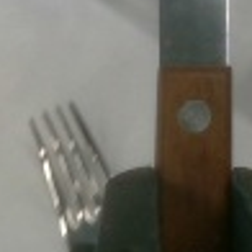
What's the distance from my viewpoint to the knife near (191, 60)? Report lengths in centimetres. The camera is 8.7cm from the knife near (191, 60).
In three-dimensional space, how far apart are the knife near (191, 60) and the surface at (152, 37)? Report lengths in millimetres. Somewhere around 145mm.
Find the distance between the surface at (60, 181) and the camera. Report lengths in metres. 0.211m.
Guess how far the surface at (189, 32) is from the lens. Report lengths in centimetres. Depth: 8.8cm.
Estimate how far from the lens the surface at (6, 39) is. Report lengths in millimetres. It's about 243mm away.
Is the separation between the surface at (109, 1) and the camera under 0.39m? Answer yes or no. yes
